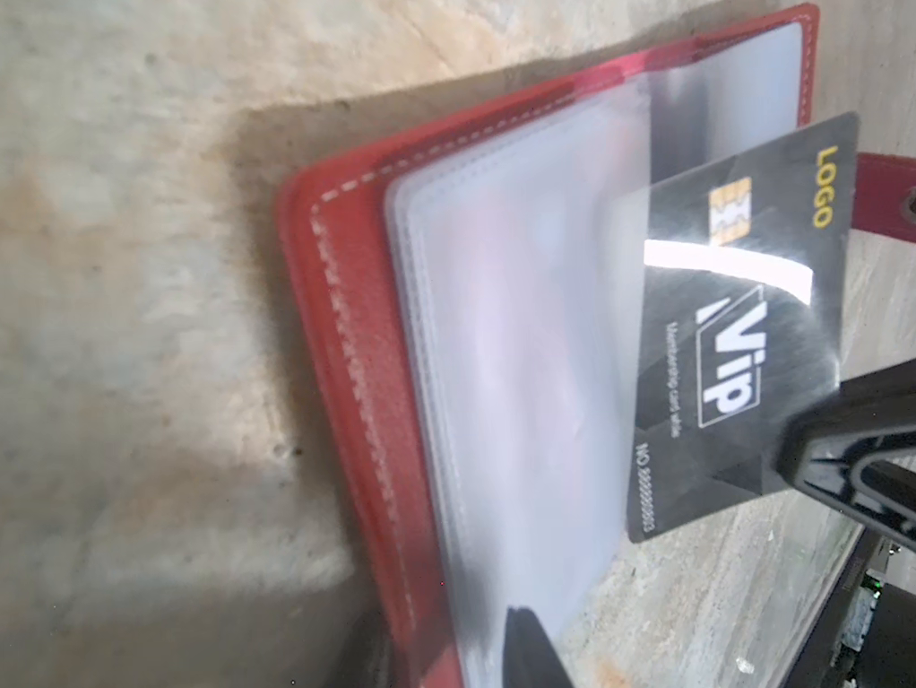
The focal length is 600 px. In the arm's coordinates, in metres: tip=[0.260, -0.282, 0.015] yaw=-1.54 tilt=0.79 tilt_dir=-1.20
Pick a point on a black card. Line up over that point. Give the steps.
Black card: pixel (724, 321)
Spot straight below the gripper: (435, 634)
Error right in the image ≈ 0.075 m
Error up in the image ≈ 0.036 m
Image right, in the arm's axes = (cos(yaw), sin(yaw)) = (cos(-1.54), sin(-1.54)) = (0.031, -1.000)
Image up, in the arm's axes = (-sin(yaw), cos(yaw)) = (1.000, 0.031)
Move = error right * image right + error up * image up = 0.075 * (0.031, -1.000) + 0.036 * (1.000, 0.031) = (0.038, -0.074) m
Goal = tip + move = (0.260, -0.282) + (0.038, -0.074) = (0.298, -0.356) m
Distance to move = sqrt(0.038^2 + (-0.074)^2) = 0.083 m
Already lined up (within 0.02 m)? 0.083 >= 0.02, so no
